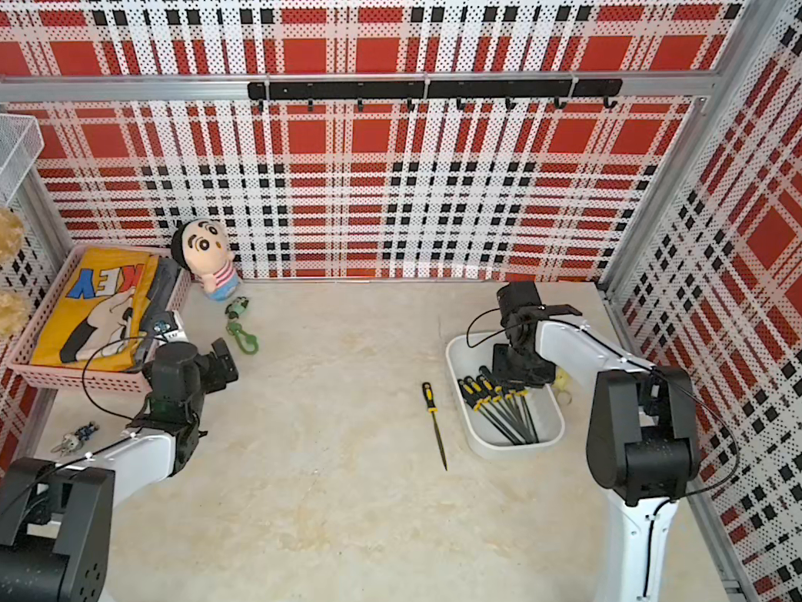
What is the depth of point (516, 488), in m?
0.938
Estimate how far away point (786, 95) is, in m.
0.817
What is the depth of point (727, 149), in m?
0.934
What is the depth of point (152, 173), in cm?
107.2
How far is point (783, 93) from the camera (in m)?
0.818
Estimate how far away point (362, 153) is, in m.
1.051
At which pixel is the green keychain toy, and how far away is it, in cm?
(248, 342), 114.0 cm
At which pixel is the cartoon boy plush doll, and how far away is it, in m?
(205, 248), 1.104 m
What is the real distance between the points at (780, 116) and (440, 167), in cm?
51.0
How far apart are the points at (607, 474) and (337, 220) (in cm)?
75.3
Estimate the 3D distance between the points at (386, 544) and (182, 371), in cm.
42.4
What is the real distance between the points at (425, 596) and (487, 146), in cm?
77.6
